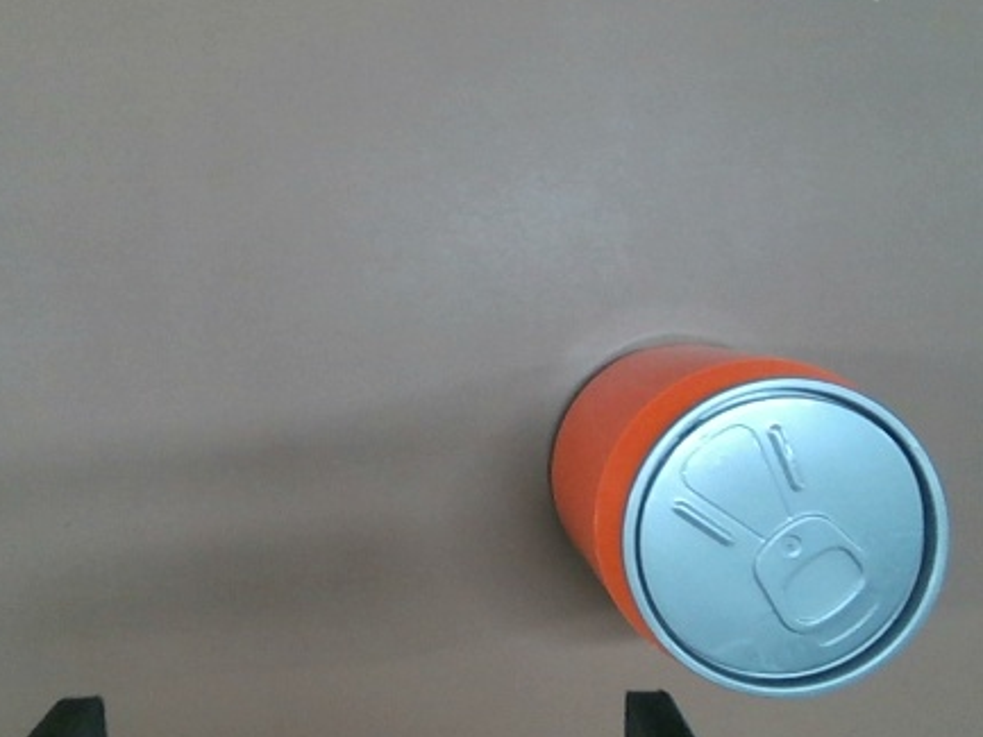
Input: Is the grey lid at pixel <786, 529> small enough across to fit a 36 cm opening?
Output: yes
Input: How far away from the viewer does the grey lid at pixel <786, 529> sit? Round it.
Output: I'd estimate 18 in.
